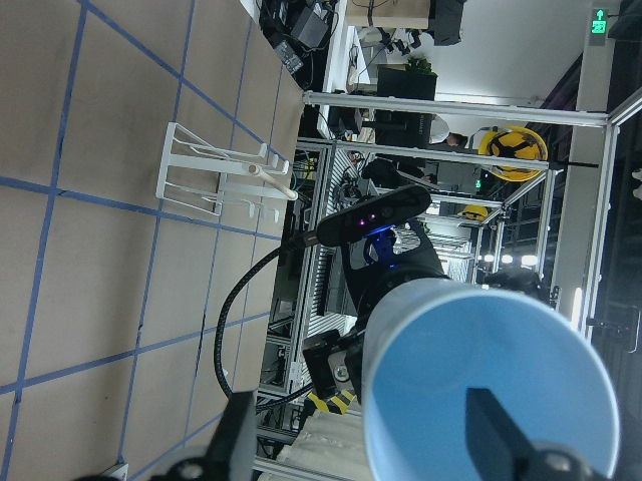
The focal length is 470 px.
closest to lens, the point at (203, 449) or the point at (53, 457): The point at (203, 449)
